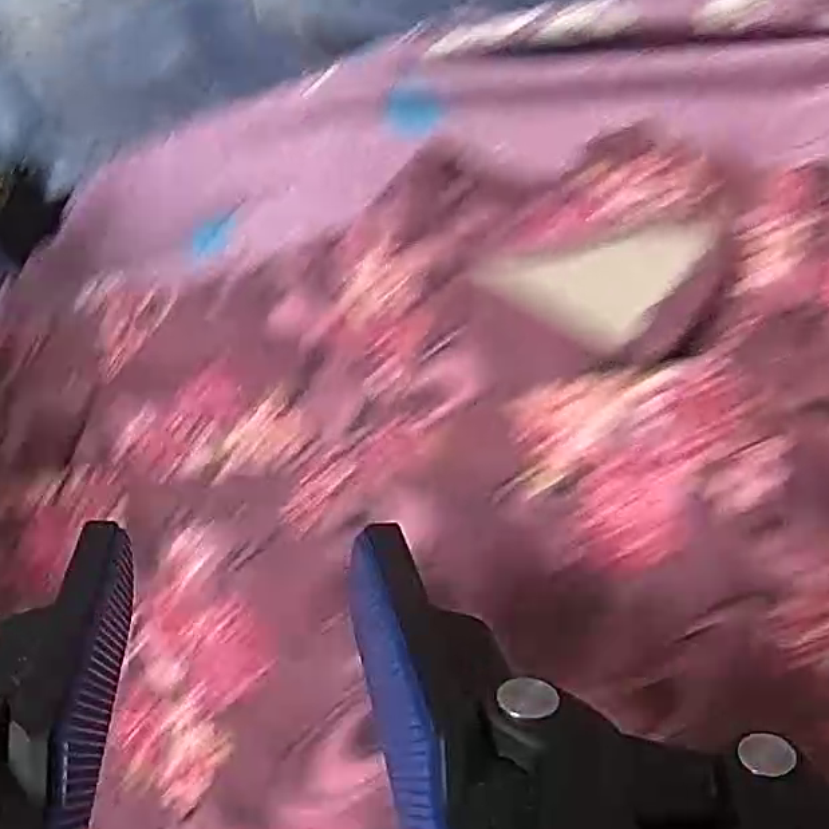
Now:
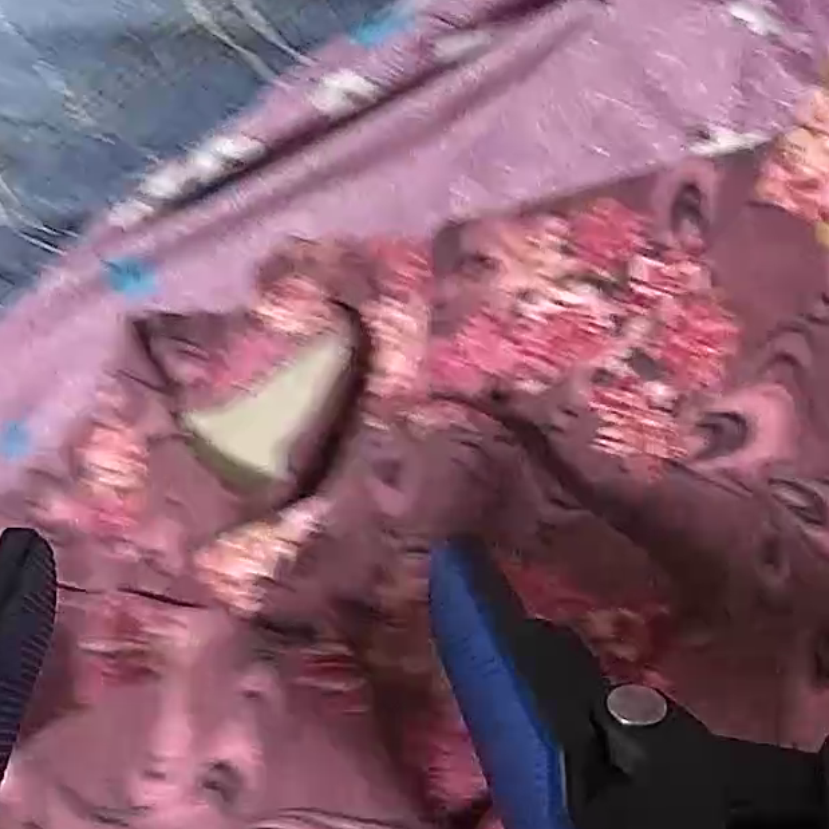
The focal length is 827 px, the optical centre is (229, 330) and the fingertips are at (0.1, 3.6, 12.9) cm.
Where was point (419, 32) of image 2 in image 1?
out of view
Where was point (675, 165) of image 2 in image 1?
out of view
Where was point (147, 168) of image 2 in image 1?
[465, 8]
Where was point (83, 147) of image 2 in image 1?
out of view
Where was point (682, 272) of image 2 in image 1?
out of view
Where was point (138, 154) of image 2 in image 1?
out of view
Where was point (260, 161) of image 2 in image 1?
[605, 44]
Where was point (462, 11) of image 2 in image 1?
out of view
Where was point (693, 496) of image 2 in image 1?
out of view
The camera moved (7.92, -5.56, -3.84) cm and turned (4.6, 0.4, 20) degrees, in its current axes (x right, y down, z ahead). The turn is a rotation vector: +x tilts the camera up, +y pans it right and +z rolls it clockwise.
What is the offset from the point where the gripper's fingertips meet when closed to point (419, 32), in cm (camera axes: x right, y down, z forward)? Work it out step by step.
In image 1: out of view, so can't triangulate
Depth by eye ≈ 25.8 cm
Right of the camera ≈ 6.3 cm
Down from the camera ≈ -9.9 cm
Offset = (right, down, depth) − fingertips = (6.3, -9.9, 25.8) − (0.1, 3.6, 12.9) = (6.2, -13.5, 12.9) cm
Is that point where the fingertips would close? no
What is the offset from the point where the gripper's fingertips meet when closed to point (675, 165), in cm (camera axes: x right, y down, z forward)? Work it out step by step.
In image 1: out of view, so can't triangulate
Depth by eye ≈ 17.7 cm
Right of the camera ≈ 10.8 cm
Down from the camera ≈ -4.0 cm
Offset = (right, down, depth) − fingertips = (10.8, -4.0, 17.7) − (0.1, 3.6, 12.9) = (10.7, -7.6, 4.8) cm
Is that point where the fingertips would close? no
